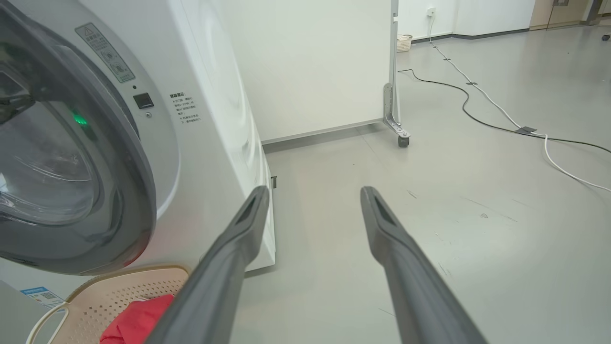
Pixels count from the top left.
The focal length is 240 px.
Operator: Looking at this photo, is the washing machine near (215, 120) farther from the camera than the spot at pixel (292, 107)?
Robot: nope
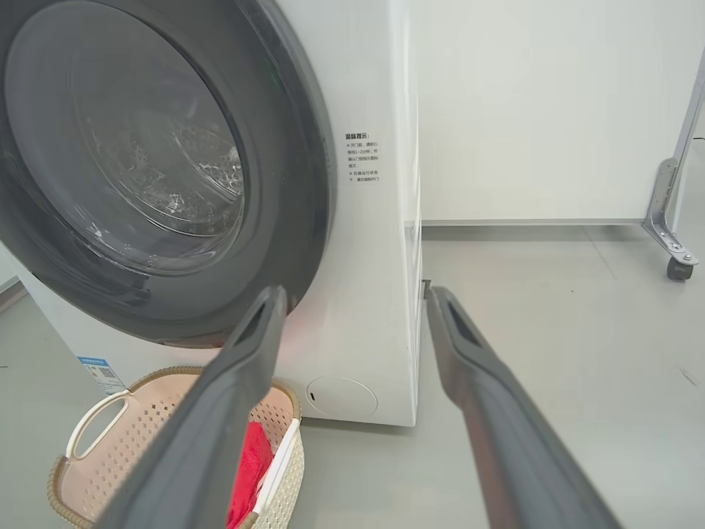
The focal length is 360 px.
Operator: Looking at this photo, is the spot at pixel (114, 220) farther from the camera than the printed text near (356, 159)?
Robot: yep
